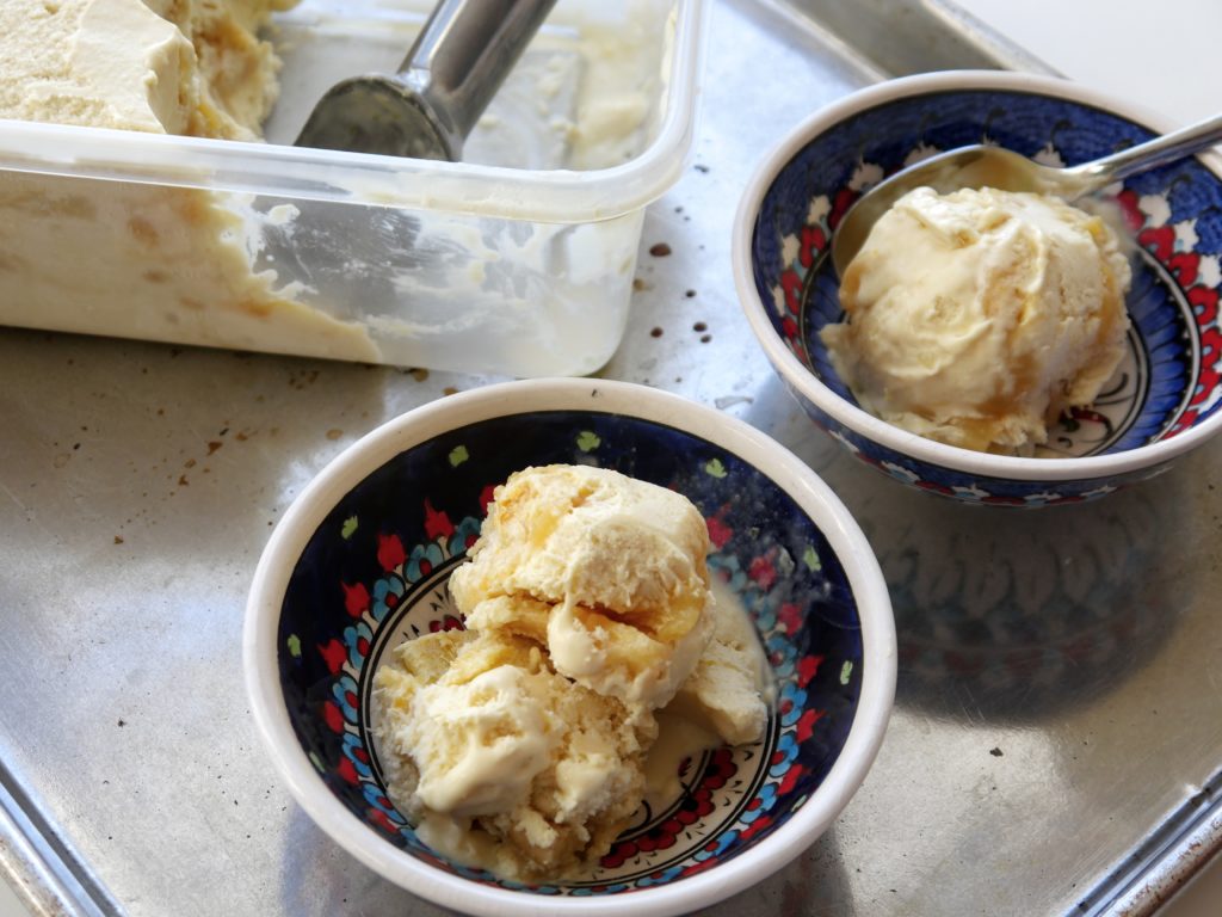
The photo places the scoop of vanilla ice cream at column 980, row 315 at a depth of 15.4in.
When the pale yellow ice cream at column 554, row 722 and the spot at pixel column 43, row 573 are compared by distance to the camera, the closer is the pale yellow ice cream at column 554, row 722.
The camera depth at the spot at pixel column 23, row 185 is 15.1in.
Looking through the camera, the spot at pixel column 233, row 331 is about 16.5in away.
